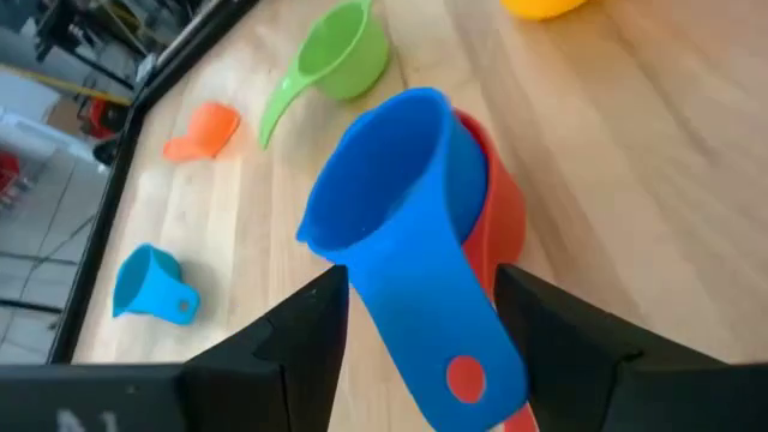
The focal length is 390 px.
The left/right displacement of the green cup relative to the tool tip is 44 mm to the left.
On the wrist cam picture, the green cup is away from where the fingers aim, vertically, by 65 mm up.
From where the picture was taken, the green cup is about 275 mm away.
